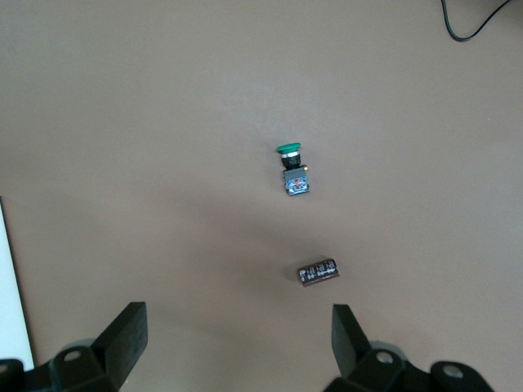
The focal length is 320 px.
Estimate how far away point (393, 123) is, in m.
0.501
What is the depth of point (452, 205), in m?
0.514
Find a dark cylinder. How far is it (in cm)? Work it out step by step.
Pixel: (319, 272)
Edge pixels: (299, 277), (336, 266)
Size in pixels = √((336 − 299)² + (277 − 266)²) = 39 px
Actual size ≈ 6.3 cm
Distance from the camera = focal length × actual size ÷ size in pixels = 320 × 6.3 ÷ 39 = 51.7 cm
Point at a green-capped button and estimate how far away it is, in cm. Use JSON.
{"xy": [293, 171], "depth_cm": 48.8}
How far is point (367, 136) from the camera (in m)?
0.505
